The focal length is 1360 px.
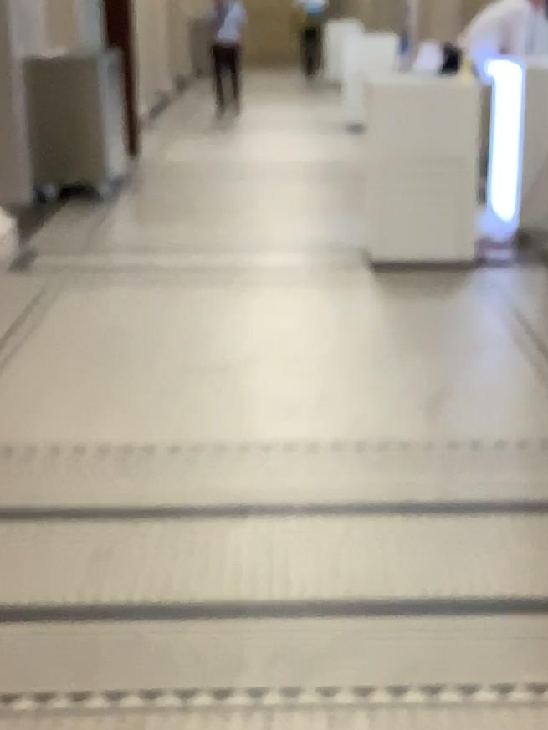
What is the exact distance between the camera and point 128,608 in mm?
3370

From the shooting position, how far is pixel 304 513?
399 centimetres

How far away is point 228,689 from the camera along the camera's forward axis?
2.95 m

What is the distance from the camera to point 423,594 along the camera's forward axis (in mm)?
3409

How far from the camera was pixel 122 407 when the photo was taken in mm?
4991

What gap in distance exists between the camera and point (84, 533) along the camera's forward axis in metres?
3.87

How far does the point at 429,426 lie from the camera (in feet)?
15.5
